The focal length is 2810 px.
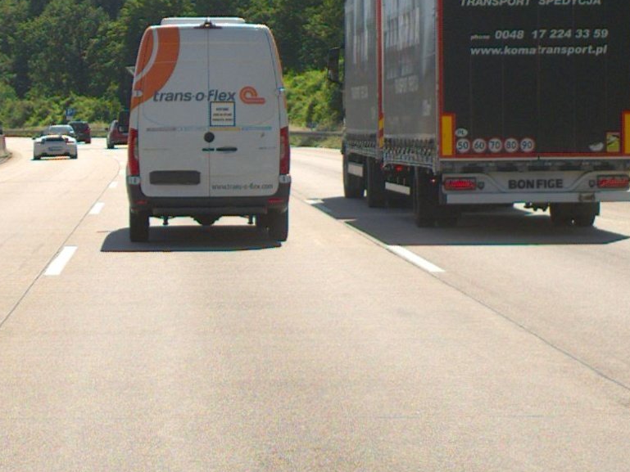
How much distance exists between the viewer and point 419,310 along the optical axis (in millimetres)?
22287

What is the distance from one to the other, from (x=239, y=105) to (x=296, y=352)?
13.5 meters

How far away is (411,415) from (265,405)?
37.9 inches

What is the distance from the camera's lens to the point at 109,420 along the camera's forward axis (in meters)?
14.3

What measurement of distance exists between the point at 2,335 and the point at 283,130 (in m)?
12.2

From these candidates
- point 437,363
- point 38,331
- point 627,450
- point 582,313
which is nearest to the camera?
point 627,450

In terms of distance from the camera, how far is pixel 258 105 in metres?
31.6

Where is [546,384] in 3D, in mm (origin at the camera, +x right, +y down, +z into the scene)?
(1315, 838, 16107)

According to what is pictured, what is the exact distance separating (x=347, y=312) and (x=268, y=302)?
4.31ft

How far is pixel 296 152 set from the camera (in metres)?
31.7

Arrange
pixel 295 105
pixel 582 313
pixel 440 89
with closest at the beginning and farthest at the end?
1. pixel 582 313
2. pixel 295 105
3. pixel 440 89

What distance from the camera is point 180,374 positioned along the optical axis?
16857 millimetres

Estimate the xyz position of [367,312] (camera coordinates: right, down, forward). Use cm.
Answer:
(41, 59, 2205)

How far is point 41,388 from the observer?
15.9m

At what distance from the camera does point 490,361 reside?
17.7m

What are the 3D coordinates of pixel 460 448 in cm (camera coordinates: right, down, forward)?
(67, 98, 1307)

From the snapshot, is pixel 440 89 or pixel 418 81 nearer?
pixel 440 89

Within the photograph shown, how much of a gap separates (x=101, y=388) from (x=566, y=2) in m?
19.2

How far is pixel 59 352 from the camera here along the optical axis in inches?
721

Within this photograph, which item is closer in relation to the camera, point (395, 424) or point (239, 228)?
point (395, 424)

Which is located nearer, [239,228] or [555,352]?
[555,352]

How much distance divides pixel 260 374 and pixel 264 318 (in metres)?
4.73

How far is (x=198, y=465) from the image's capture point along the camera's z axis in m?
12.4
